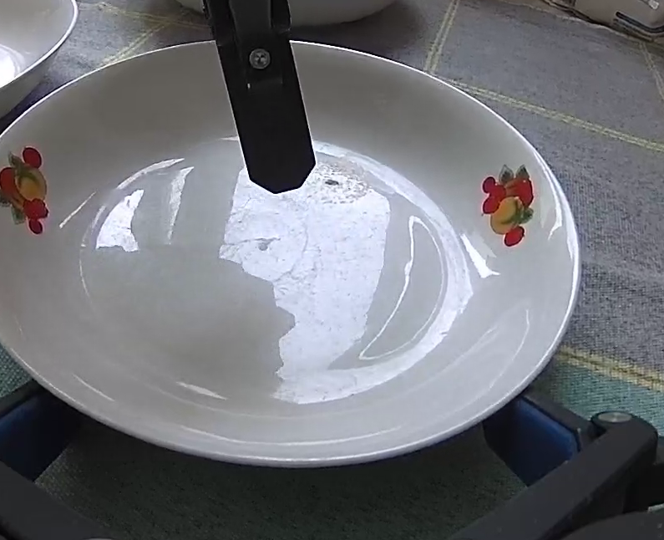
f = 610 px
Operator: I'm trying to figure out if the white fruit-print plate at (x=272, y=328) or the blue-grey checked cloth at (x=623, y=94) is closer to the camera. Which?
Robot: the white fruit-print plate
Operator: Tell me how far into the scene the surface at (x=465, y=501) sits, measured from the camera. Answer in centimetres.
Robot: 14.4 cm
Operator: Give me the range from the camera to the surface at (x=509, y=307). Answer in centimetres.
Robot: 15.5 cm
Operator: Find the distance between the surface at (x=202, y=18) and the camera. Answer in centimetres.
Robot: 32.6 cm
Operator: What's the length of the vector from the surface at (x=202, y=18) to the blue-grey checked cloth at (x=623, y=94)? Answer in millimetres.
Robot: 249 mm
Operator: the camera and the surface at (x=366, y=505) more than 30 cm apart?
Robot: no
